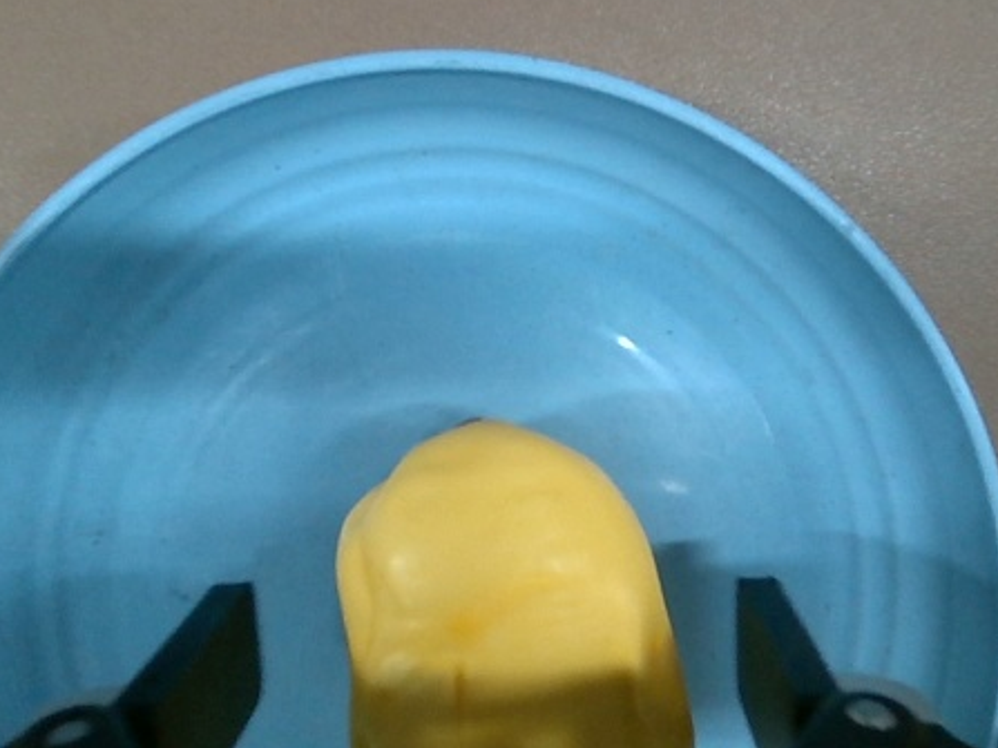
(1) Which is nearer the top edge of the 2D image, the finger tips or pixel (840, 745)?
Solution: The finger tips
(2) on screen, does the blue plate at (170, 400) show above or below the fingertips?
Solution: Above
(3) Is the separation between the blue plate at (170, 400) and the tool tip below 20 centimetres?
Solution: Yes
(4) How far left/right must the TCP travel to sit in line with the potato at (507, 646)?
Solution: Right by 0.4 centimetres
